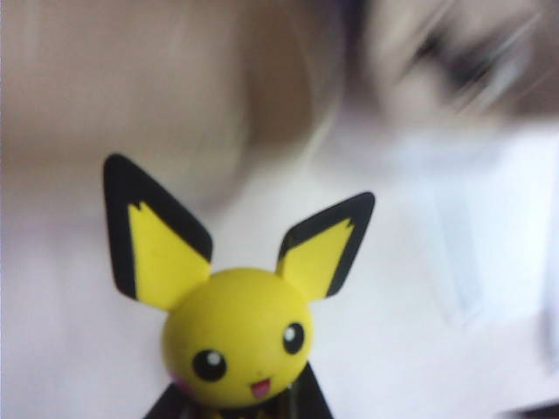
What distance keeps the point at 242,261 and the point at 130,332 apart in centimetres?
6.4

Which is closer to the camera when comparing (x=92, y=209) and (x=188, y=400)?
(x=188, y=400)

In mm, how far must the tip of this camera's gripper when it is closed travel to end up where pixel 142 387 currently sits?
118

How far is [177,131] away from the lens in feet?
0.691

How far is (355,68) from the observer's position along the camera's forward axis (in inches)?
10.46

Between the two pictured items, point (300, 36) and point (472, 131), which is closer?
point (300, 36)

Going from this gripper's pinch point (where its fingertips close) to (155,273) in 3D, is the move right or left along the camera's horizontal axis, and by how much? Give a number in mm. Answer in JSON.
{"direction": "left", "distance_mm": 18}

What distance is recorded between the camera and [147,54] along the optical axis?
0.208 m

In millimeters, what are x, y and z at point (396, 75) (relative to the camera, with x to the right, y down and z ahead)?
(76, -94, 276)

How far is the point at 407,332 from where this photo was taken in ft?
0.820

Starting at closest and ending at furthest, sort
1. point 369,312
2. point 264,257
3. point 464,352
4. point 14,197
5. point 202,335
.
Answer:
point 202,335 → point 14,197 → point 264,257 → point 369,312 → point 464,352

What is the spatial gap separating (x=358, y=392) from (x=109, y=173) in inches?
7.94

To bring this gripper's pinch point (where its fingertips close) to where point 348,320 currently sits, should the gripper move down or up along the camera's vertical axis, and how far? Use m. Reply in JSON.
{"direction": "down", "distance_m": 0.027}

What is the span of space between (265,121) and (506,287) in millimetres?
211

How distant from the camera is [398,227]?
0.856ft

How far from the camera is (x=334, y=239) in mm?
95

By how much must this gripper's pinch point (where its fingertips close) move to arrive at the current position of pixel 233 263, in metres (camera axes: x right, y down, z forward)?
(-0.019, -0.010, 0.118)

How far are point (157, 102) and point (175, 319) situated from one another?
0.513 ft

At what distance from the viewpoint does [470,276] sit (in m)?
0.278

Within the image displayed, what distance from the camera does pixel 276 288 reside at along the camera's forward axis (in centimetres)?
8.4

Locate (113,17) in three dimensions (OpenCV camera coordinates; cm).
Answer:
(-8.8, -9.8, 20.2)

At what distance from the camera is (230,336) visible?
7.6 centimetres

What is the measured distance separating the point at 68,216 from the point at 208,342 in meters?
0.142

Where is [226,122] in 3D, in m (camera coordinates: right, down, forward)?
(-0.034, -0.049, 0.222)

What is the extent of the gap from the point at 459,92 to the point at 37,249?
28.9 cm

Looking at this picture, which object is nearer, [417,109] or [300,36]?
[300,36]

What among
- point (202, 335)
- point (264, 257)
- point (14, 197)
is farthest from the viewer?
point (264, 257)
